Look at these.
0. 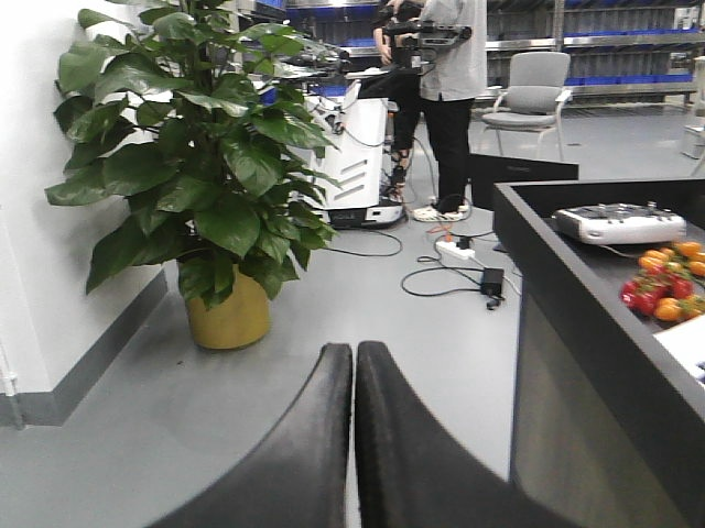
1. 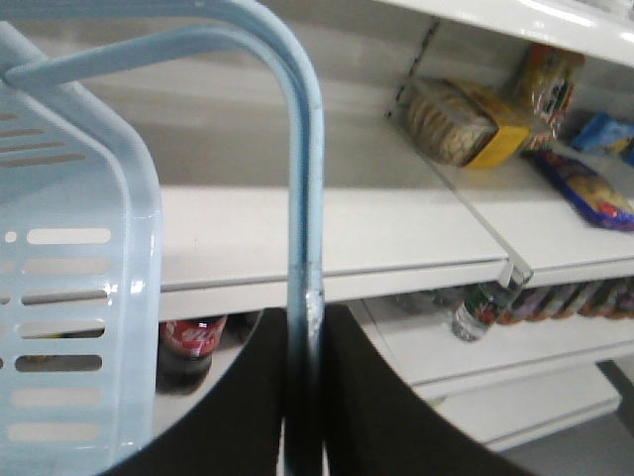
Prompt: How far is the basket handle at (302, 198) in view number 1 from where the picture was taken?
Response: 12 cm

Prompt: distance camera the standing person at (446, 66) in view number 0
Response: 279 cm

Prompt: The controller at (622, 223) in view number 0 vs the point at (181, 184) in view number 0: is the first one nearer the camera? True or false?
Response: true

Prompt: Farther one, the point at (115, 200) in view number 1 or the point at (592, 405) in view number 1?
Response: the point at (592, 405) in view number 1

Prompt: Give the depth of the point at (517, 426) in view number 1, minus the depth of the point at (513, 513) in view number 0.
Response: 111 cm

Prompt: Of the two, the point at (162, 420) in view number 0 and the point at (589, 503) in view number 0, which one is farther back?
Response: the point at (162, 420) in view number 0

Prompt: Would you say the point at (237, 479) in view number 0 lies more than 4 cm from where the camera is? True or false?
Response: true

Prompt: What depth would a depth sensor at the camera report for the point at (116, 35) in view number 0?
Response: 176 cm

